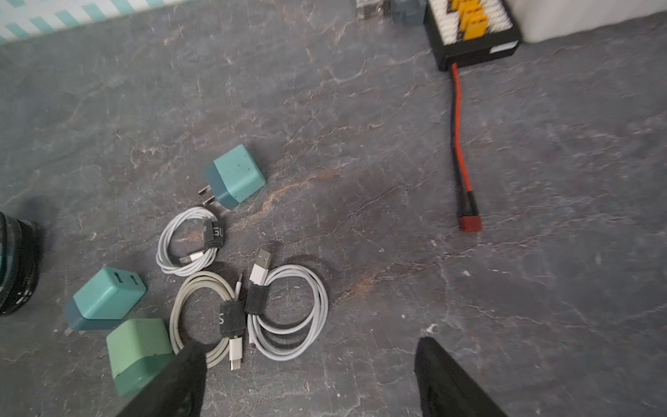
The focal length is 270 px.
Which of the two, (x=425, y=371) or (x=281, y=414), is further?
(x=281, y=414)

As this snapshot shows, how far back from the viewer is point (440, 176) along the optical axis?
0.803 feet

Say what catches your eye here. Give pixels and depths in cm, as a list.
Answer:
- small white coil (186, 241): 25.7 cm
- green charger (139, 350): 19.2 cm
- cream coil (205, 309): 23.3 cm
- connector board (472, 18): 26.1 cm
- larger white coil (289, 311): 22.5 cm
- two-port teal charger (106, 298): 20.9 cm

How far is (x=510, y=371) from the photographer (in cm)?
19.5

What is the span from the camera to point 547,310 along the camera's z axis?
0.204 metres

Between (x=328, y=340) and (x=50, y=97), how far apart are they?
507mm

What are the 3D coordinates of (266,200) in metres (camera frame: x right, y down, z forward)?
(-0.067, -0.008, 0.260)

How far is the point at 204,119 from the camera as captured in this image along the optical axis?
30.4 centimetres

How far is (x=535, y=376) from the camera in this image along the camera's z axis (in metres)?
0.193

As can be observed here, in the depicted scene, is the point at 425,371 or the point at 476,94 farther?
the point at 476,94

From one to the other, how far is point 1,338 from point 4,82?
0.404 metres

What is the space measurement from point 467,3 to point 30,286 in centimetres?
51.7

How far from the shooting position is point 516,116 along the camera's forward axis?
253mm

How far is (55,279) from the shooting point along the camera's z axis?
264mm

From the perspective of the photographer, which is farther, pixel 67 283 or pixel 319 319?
pixel 67 283

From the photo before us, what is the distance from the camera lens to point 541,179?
23.4 centimetres

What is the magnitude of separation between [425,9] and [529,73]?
115mm

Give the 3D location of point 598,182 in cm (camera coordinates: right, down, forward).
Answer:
(20.0, -1.8, 22.8)
